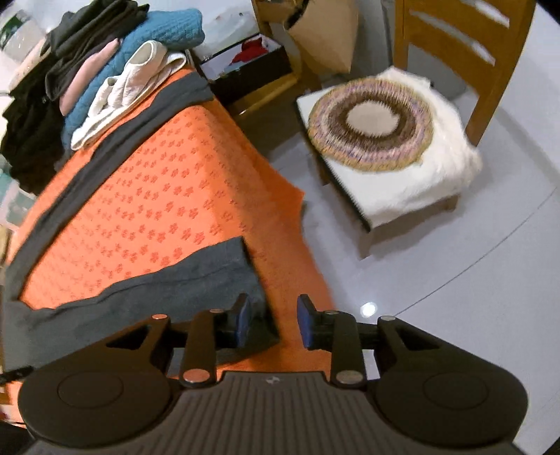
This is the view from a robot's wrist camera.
farther from camera (the point at (449, 52) vs the point at (59, 229)):
the point at (449, 52)
lens-to-round woven mat located at (371, 124) distance:
24.4 inches
true distance the round woven mat located at (371, 124) to the point at (59, 229):
30.1 inches
the point at (426, 291) observed depth:
32.4 inches
range to the point at (197, 286):
8.0 inches
more remote of the point at (219, 289) and the point at (166, 92):
the point at (166, 92)
the point at (166, 92) to the point at (449, 52) dist:
26.8 inches
the point at (83, 70) camera range:
13.2 inches
